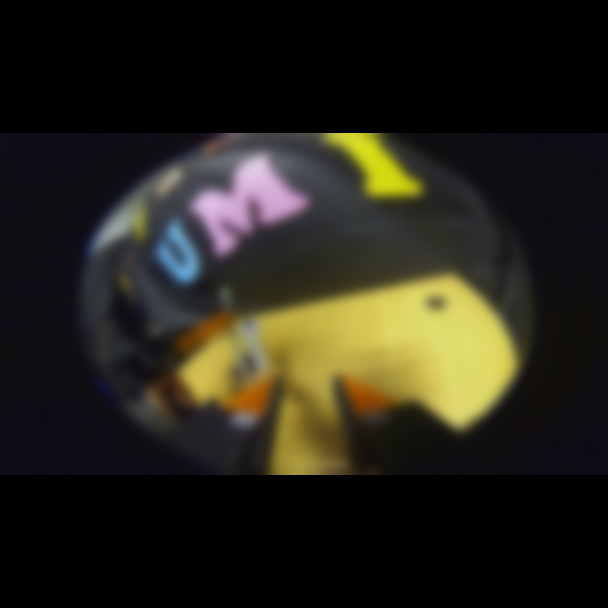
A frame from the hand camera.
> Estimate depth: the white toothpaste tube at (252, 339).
Around 8.0 inches.
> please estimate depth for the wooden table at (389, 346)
Around 9.3 inches.
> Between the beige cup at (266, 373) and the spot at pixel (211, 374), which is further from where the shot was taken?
The spot at pixel (211, 374).
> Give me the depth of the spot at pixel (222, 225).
Around 14.3 inches.
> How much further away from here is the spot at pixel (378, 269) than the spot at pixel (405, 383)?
Around 9.0 inches.
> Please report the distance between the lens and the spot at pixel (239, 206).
Around 12.3 inches.
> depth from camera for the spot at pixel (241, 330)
Around 7.9 inches.
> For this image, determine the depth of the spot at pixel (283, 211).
Around 12.5 inches.
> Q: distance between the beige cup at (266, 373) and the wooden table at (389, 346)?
Around 8.4 inches.
